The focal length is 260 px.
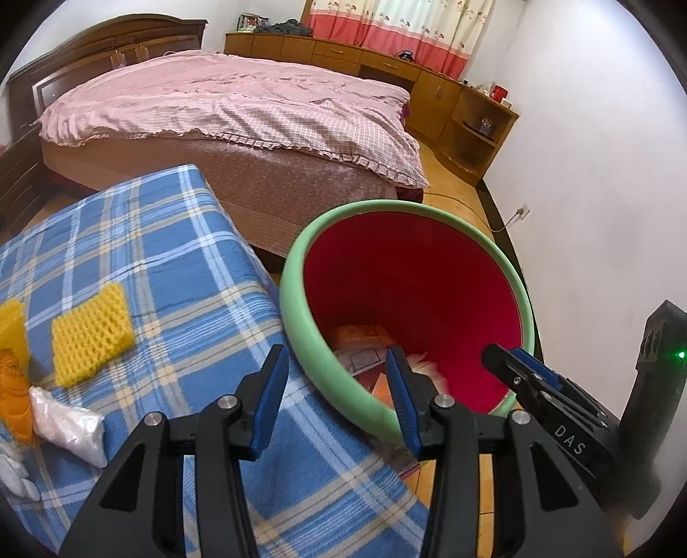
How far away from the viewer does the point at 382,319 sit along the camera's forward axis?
41.9cm

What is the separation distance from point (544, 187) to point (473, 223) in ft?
1.86

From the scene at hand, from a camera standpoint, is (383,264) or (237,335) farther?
(383,264)

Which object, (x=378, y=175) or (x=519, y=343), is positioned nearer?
(x=519, y=343)

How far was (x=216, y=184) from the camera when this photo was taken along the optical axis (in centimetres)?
62.9

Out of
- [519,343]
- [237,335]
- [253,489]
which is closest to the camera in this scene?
[253,489]

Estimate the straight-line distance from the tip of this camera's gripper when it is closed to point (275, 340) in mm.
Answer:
61

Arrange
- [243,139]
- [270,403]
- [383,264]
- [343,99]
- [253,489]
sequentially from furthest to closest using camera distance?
[343,99] > [243,139] > [383,264] > [253,489] > [270,403]

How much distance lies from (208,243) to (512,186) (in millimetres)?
1897

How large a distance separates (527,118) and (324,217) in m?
2.12

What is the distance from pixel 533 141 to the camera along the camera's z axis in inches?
48.17

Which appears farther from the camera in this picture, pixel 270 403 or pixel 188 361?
pixel 188 361

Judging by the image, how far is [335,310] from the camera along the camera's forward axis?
37.2cm

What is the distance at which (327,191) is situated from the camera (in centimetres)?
60.7

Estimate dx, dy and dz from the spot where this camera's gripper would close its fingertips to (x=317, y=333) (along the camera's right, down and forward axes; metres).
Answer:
(-0.013, -0.006, 0.022)

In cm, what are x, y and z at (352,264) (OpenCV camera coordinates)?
(1.4, -2.3, 30.5)

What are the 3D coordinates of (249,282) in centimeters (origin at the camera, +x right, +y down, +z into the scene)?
(-7.1, -0.1, 19.8)

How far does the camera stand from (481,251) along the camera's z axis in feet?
0.90

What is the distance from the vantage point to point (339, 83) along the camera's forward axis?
110.9cm

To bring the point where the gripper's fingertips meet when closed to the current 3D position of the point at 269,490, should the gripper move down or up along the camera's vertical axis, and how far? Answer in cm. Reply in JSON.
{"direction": "down", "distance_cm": 8.4}

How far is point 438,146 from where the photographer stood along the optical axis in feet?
7.05

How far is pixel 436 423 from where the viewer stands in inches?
2.75

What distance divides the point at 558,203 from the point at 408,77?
2048 mm

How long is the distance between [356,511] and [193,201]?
306mm

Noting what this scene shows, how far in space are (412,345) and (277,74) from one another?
1.46m

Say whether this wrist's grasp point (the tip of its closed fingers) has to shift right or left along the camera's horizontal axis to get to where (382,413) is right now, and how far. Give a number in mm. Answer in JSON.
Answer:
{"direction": "right", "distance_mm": 24}

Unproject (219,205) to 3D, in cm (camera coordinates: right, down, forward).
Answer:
(-13.7, -8.9, 26.7)
